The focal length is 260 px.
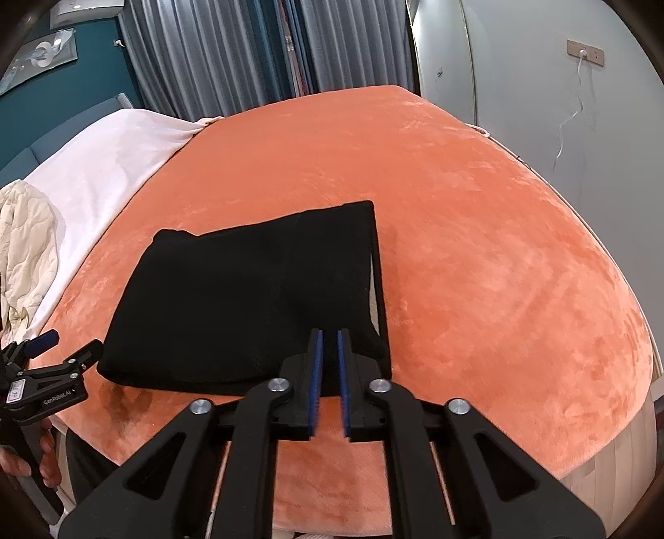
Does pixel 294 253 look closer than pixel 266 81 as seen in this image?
Yes

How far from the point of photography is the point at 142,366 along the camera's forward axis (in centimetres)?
17.7

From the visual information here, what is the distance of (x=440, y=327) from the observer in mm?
207

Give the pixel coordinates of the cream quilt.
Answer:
[25, 245]

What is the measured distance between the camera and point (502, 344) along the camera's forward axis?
0.183 meters

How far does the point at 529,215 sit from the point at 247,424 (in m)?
0.411

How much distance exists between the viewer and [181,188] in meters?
0.578

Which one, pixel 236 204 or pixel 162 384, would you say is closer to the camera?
pixel 162 384

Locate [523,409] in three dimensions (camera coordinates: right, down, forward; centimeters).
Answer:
(15.0, 10.5, 14.0)

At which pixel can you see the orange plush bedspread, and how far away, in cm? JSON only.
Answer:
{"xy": [477, 207], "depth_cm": 31.8}

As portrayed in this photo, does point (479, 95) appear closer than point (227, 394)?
No

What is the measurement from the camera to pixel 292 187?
436 mm

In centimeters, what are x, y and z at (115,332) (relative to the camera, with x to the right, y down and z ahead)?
(-23.7, 6.1, 20.0)

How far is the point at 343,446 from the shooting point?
0.151 m

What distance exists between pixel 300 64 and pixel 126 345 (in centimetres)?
219.2

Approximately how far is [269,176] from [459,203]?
1.205 feet

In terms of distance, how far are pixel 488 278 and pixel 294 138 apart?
2.094ft

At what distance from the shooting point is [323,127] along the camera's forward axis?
2.247ft

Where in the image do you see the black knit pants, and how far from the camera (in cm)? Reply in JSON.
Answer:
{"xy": [249, 299], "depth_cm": 20.2}

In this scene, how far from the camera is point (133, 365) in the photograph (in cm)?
17.8
